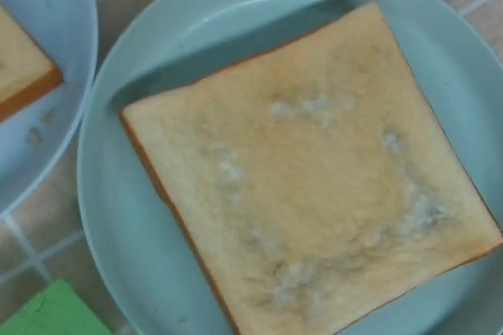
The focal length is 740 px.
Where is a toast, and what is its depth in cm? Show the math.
Position in the image: (310, 177)
Endpoints: (248, 59), (380, 306)
Size in the image = √((380 − 248)² + (306 − 59)²) = 280 px
True size ≈ 11.0 cm
Depth = focal length × true size ÷ size in the image = 740 × 11.0 ÷ 280 = 29.1 cm
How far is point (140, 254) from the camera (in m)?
0.282
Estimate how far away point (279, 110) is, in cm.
29.3
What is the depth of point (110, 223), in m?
0.277
